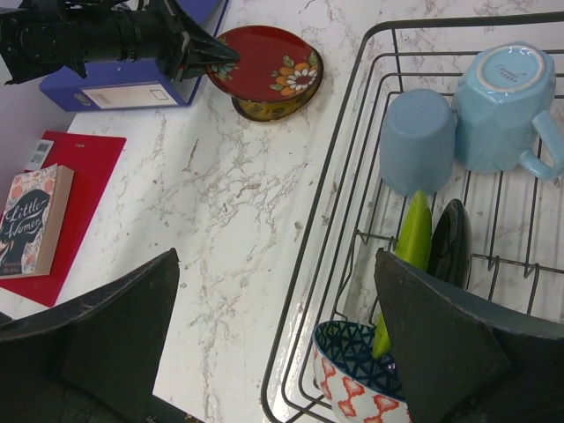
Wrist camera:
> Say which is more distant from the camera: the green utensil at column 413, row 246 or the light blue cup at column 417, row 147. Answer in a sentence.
I think the light blue cup.
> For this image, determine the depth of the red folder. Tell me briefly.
Close to 64.2 centimetres.
